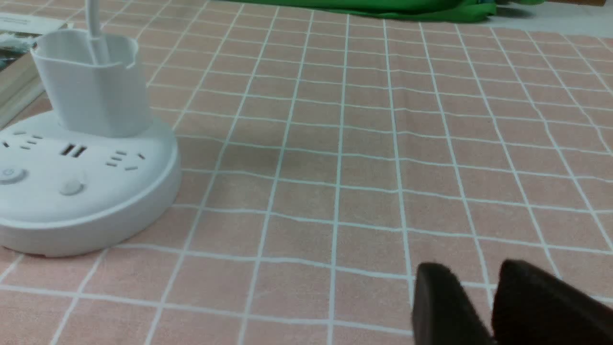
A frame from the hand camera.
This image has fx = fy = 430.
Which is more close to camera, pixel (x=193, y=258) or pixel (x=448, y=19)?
pixel (x=193, y=258)
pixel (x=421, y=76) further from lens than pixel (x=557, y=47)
no
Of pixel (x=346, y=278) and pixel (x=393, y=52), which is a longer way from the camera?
pixel (x=393, y=52)
